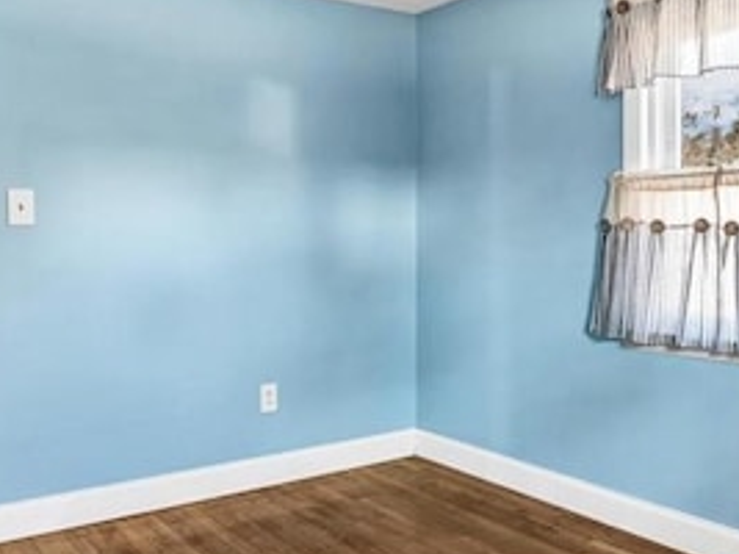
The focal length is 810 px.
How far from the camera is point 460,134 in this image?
3815 mm

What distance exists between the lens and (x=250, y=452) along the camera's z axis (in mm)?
3617

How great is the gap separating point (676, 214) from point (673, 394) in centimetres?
64

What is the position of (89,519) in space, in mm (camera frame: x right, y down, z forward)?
(-1092, 944, 3195)

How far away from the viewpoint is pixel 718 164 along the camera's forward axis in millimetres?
2778

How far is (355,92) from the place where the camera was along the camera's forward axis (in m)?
3.88

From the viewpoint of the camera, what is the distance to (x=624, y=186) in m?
3.02

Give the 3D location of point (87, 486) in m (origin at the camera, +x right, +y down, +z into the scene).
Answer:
(-1.11, 0.82, 3.21)

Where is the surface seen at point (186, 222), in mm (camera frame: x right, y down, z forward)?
(-770, -230, 3404)

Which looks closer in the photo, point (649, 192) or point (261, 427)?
point (649, 192)

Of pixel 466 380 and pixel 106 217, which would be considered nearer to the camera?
pixel 106 217

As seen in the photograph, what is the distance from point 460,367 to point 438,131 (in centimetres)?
115

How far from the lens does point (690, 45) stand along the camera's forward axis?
2.76 m

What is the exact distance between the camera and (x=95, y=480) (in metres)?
3.23

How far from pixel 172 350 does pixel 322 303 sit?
756 millimetres

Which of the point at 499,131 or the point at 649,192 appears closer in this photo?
the point at 649,192

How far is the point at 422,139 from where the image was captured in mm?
4072

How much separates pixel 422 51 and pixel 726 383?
7.23 ft

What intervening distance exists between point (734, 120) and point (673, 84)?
0.29 meters

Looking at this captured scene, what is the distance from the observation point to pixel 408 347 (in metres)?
4.11

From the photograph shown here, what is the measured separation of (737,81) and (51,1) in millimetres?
2516
